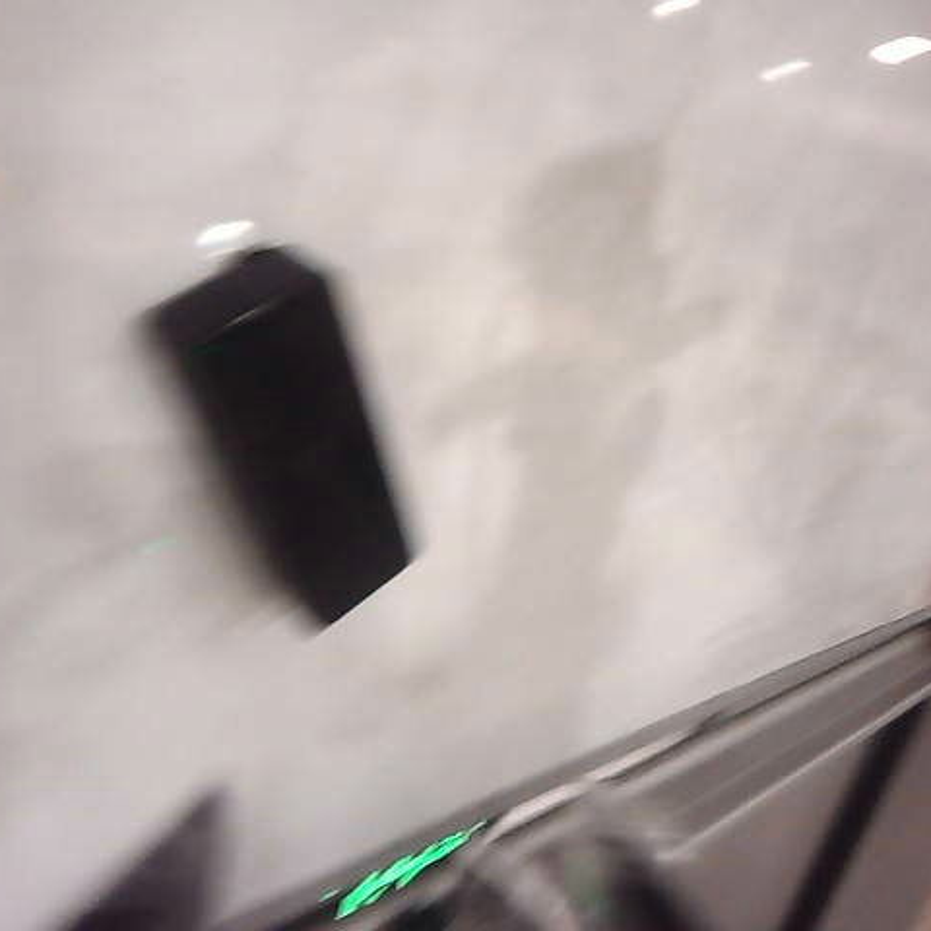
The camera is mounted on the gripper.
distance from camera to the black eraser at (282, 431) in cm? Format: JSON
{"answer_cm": 25.4}
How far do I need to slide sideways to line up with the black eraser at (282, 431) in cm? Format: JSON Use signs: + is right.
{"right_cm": -5.2}
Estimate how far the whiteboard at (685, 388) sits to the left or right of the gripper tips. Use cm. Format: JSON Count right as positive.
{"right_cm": 10.5}
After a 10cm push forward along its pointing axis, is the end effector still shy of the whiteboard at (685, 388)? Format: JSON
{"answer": true}
